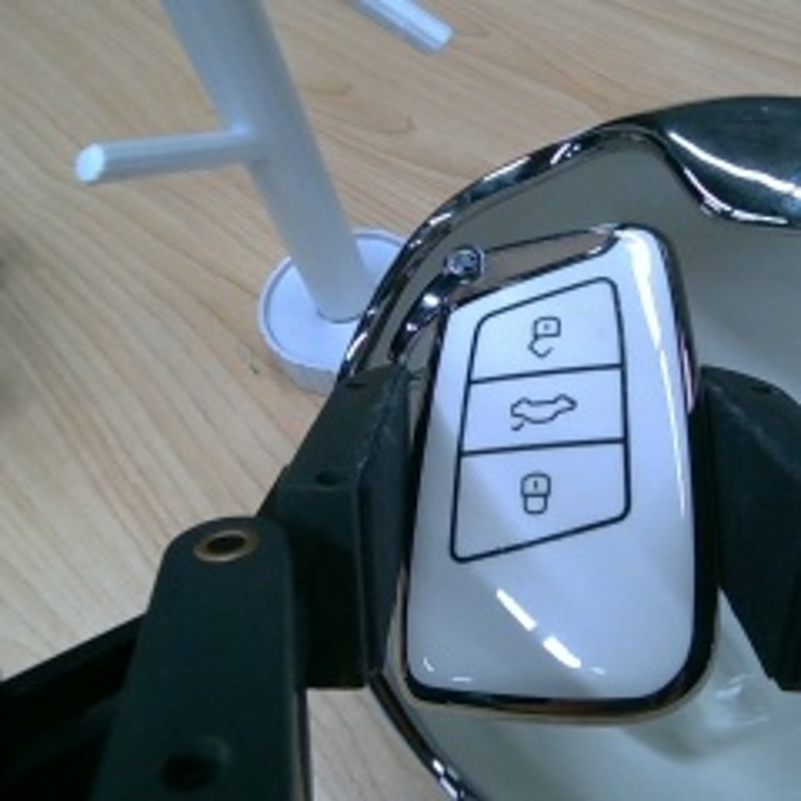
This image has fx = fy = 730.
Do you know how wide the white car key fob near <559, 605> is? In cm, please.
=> 4 cm.
